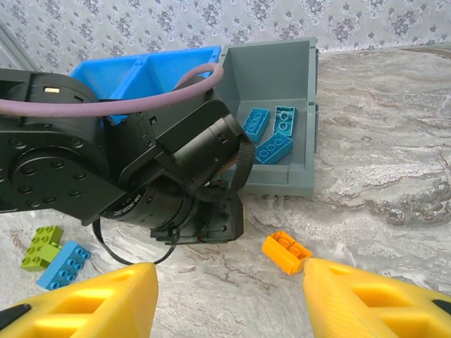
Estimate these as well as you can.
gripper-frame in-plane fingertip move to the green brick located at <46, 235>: 27 cm to the left, 19 cm down.
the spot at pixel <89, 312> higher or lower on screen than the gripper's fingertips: Lower.
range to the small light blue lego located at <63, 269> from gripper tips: 36 cm.
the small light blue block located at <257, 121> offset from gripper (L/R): 5 cm to the right.
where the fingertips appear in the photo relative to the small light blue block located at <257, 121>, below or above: Below.
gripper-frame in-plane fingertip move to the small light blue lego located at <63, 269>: 22 cm to the left, 20 cm down.
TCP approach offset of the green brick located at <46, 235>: 26 cm.
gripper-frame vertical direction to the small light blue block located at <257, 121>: Down.
